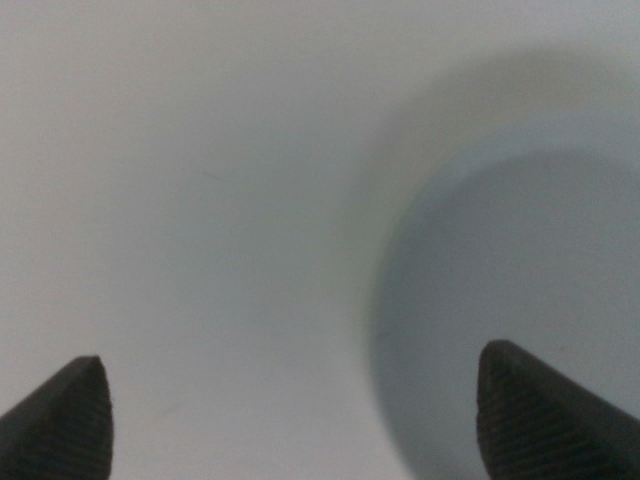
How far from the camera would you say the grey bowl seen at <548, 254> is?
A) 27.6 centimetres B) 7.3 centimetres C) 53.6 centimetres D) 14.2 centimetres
A) 27.6 centimetres
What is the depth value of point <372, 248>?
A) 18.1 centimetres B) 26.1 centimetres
B) 26.1 centimetres
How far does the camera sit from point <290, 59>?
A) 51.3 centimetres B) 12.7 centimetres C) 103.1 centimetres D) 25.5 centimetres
D) 25.5 centimetres
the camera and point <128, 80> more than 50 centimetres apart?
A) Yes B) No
B) No
